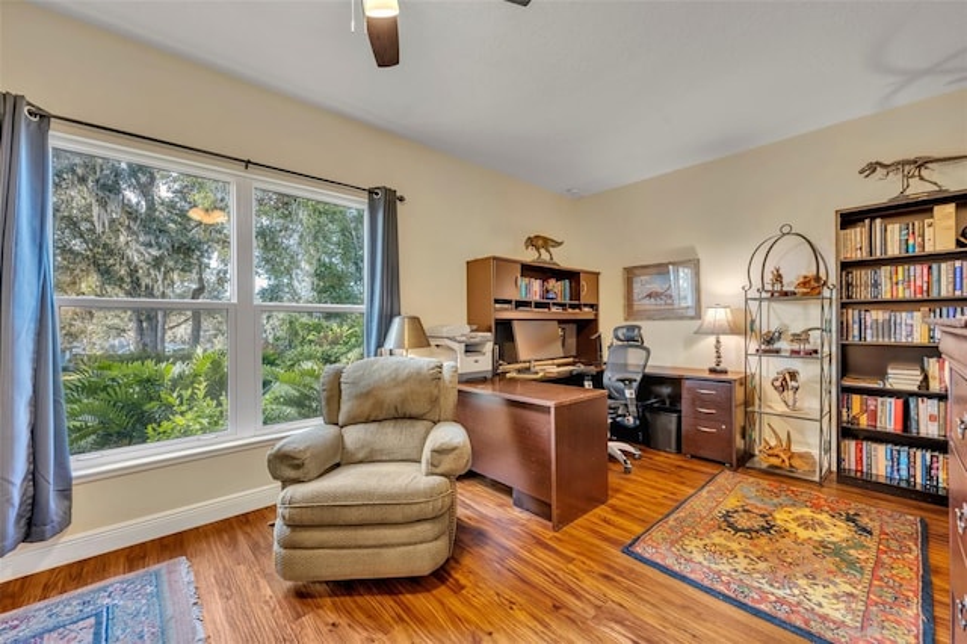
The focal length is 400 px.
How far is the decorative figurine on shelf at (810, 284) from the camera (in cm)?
305.1
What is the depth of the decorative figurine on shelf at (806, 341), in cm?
317.6
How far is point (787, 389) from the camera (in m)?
3.215
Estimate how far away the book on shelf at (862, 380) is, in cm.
279.4
